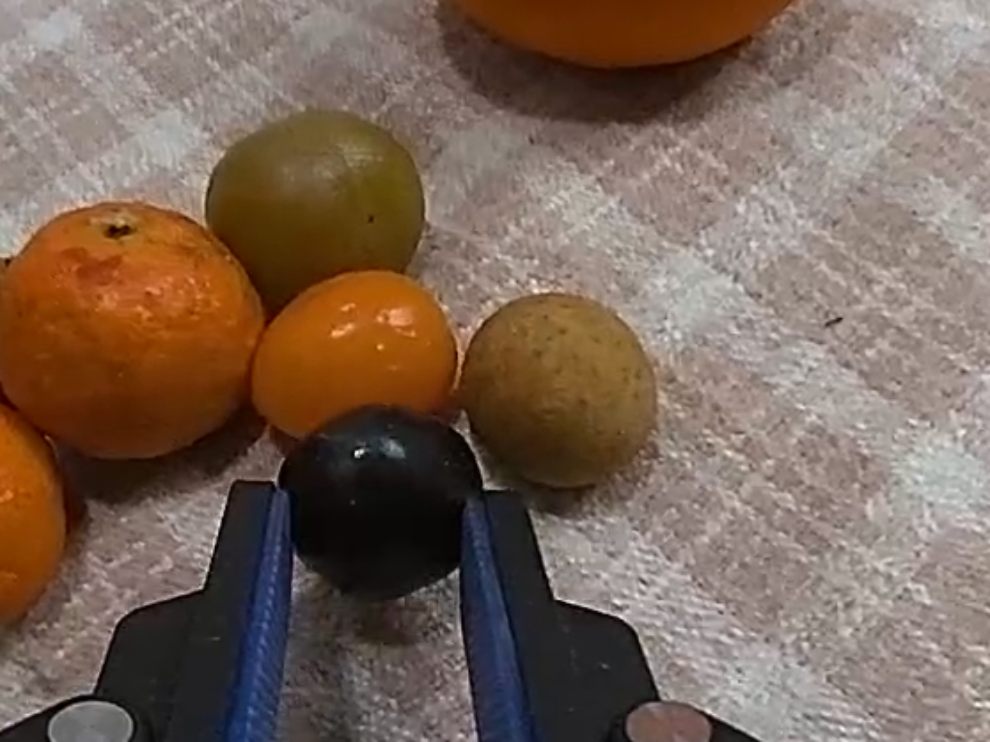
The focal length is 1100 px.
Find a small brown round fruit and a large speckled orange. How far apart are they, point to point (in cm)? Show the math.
Small brown round fruit: pixel (556, 393), depth ≈ 13.5 cm
Large speckled orange: pixel (123, 320), depth ≈ 14.0 cm
Difference in the image plane ≈ 5.6 cm
Depth difference = 14.0 − 13.5 = 0.5 cm
Total distance = √(difference in the image plane² + depth difference²) = √(5.6² + 0.5²) = 5.6 cm
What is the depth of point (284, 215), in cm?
16.1
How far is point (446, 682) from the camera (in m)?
0.130
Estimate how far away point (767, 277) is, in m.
0.158
